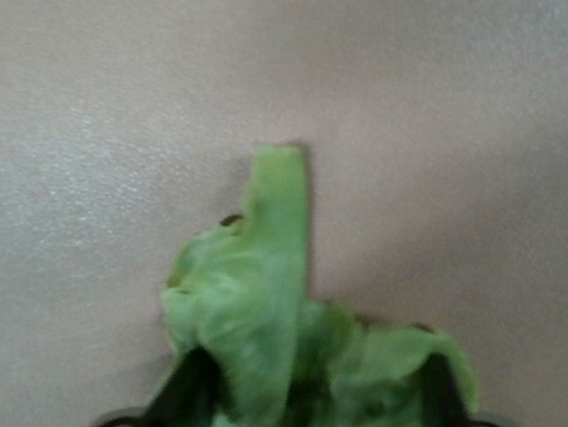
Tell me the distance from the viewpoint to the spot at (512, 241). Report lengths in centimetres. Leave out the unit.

14.6

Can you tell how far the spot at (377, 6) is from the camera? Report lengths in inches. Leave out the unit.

5.4

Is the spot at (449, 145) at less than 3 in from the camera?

Nope.

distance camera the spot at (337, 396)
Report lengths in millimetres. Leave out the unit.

138

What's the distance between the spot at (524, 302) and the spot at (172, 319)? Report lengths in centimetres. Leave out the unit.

9.5

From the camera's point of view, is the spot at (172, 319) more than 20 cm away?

Nope.

